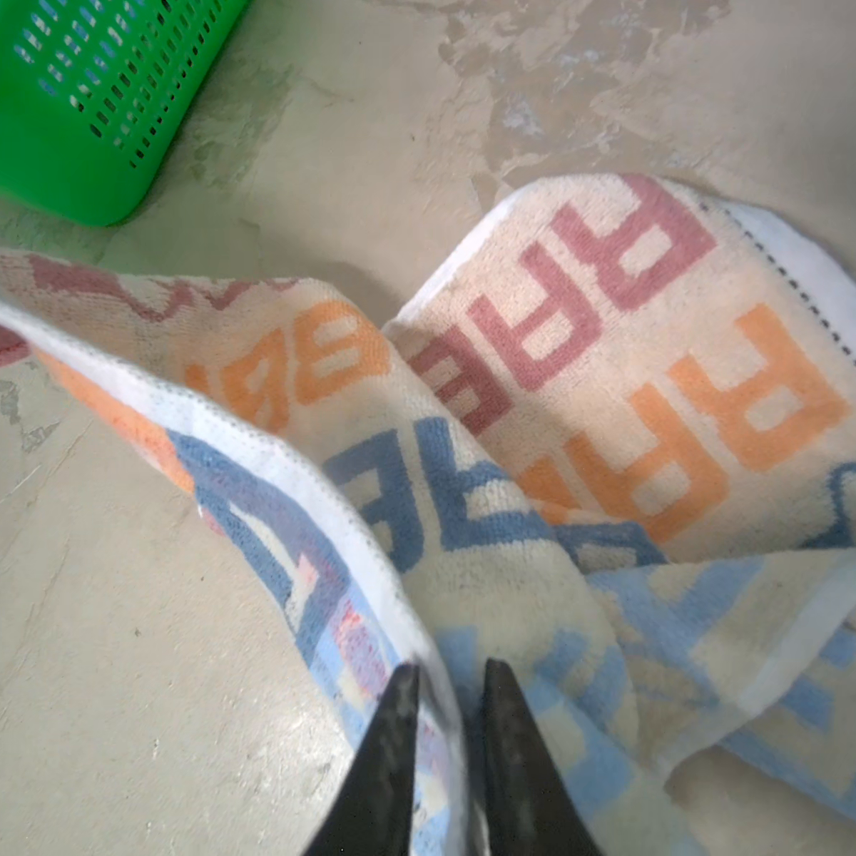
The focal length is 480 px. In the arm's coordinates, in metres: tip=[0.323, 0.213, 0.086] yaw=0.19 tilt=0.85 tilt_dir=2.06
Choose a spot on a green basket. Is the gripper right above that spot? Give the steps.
Green basket: at (47, 120)
Where the gripper would land: (445, 696)
Gap right in the image ~ -0.191 m
Gap up in the image ~ 0.213 m
Image right, in the arm's axes = (cos(yaw), sin(yaw)) = (cos(0.19), sin(0.19)) = (0.982, 0.189)
Image up, in the arm's axes = (-sin(yaw), cos(yaw)) = (-0.189, 0.982)
Move = gap right * image right + gap up * image up = -0.191 * (0.982, 0.189) + 0.213 * (-0.189, 0.982) = (-0.228, 0.173) m
New position = tip + move = (0.323, 0.213) + (-0.228, 0.173) = (0.095, 0.386) m
Distance to move = sqrt((-0.228)**2 + 0.173**2) = 0.286 m
Lined up (within 0.02 m)? 0.286 >= 0.02, so no
